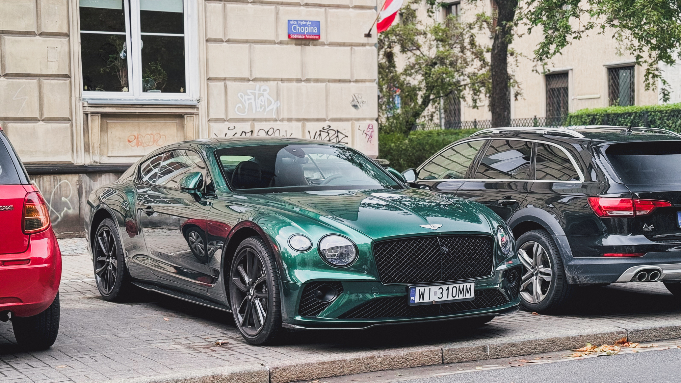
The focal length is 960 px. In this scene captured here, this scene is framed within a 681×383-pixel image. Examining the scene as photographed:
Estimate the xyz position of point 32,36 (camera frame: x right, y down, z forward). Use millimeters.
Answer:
(-4440, -2229, 13874)

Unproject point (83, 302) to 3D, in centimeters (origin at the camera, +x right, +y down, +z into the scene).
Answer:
(-240, 104, 896)

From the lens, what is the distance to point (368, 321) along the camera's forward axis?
644 centimetres

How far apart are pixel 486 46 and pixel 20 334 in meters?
20.6

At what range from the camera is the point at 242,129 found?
15.4 metres

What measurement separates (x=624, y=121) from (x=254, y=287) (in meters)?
24.7

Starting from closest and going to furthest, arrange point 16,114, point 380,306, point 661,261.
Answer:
point 380,306
point 661,261
point 16,114

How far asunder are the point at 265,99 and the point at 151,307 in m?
7.28

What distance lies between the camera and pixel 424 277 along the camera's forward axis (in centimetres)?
656

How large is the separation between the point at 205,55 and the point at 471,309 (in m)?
9.24

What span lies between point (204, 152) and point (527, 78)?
35.8 m

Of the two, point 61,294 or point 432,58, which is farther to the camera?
point 432,58

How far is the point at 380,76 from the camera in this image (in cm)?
2476

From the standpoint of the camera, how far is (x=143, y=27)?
1503cm

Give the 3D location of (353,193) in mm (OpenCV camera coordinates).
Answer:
(102, 15, 7479)

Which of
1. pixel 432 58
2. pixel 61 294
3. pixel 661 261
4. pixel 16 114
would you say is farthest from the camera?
pixel 432 58

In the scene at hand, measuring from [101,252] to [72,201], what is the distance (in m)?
5.21

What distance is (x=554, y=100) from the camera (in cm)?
4163

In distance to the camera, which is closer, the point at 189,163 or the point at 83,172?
the point at 189,163

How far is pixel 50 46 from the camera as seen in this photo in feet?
46.0

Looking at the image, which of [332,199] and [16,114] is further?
[16,114]

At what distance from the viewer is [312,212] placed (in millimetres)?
6720

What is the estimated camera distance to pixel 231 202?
23.8ft
